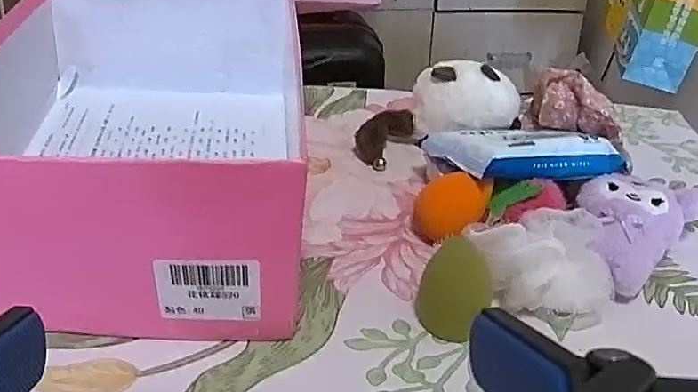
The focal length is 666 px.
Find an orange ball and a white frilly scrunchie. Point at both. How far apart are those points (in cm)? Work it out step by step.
Orange ball: at (453, 204), depth ≈ 37.7 cm
White frilly scrunchie: at (546, 268), depth ≈ 31.8 cm
Difference across the image ≈ 4.7 cm
Depth difference = 37.7 − 31.8 = 5.9 cm
Total distance = √(difference across the image² + depth difference²) = √(4.7² + 5.9²) = 7.5 cm
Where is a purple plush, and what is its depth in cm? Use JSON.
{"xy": [639, 228], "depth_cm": 34.8}
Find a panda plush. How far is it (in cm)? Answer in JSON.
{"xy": [466, 95], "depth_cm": 45.7}
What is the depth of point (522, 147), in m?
0.38
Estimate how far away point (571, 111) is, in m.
0.43
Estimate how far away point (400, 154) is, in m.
0.48
